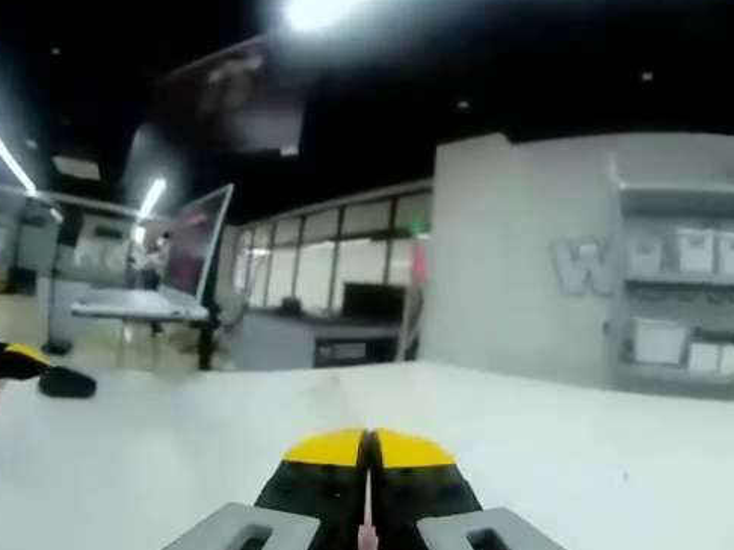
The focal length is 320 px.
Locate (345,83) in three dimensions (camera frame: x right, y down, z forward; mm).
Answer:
(-195, -1789, 2612)

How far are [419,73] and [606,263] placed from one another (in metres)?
2.281

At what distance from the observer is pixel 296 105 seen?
1.752 feet

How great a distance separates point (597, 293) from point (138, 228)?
18.398ft

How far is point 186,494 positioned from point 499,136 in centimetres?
351.7

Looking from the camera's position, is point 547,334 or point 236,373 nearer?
point 236,373

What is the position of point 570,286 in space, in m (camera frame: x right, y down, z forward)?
(1.765, 0.089, 2.384)

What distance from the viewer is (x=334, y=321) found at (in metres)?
2.671

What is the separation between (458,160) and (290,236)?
3009 mm

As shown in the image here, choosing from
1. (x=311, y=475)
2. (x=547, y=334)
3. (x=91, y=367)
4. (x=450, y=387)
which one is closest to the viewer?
(x=311, y=475)

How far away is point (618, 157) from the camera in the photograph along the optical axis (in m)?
2.116

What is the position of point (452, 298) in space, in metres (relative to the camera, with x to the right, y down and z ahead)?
(0.831, 0.226, 3.041)

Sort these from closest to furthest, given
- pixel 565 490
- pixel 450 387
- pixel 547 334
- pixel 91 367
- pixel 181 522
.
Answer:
pixel 181 522 → pixel 565 490 → pixel 91 367 → pixel 450 387 → pixel 547 334

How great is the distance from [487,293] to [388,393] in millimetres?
2451

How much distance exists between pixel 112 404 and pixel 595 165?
11.053ft

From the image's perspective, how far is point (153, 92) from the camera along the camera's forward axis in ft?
2.254

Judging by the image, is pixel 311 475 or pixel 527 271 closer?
pixel 311 475

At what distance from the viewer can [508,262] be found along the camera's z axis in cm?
276.4

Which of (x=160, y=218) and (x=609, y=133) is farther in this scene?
(x=160, y=218)

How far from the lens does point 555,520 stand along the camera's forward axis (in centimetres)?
19.8

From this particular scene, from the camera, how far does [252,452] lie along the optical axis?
312mm

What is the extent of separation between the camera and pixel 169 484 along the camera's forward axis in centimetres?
20.5

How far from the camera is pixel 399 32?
193.3 cm
